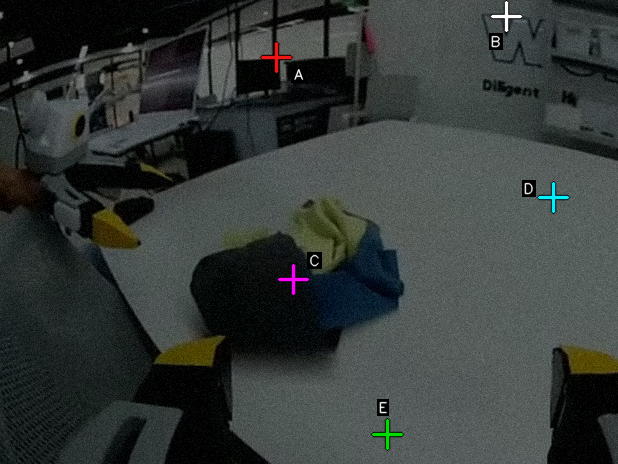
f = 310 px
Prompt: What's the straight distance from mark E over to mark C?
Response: 134 mm

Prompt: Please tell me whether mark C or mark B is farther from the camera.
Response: mark B

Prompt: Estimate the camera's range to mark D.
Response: 442 mm

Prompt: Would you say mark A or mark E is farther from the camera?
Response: mark A

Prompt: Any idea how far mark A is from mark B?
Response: 3397 mm

